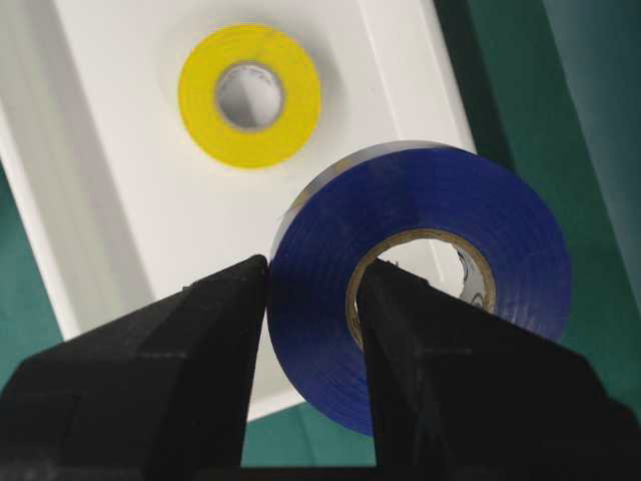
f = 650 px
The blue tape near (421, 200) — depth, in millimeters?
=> 143 mm
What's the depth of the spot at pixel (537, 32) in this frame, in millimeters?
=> 378 mm
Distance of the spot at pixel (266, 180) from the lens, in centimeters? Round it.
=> 36 cm
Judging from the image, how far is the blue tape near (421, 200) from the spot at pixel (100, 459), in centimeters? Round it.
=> 9 cm
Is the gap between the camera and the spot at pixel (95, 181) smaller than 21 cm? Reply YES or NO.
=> NO
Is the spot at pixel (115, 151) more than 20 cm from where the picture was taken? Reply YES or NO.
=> YES
